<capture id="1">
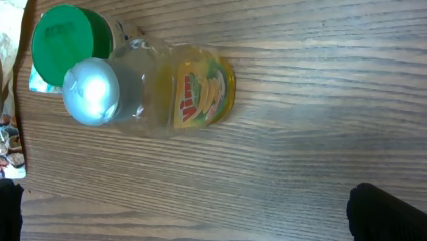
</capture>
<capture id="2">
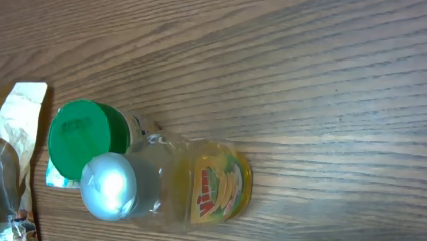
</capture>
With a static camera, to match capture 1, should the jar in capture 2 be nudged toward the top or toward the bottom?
Toward the top
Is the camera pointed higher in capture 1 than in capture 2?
No
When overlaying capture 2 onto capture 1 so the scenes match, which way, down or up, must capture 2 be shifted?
Up
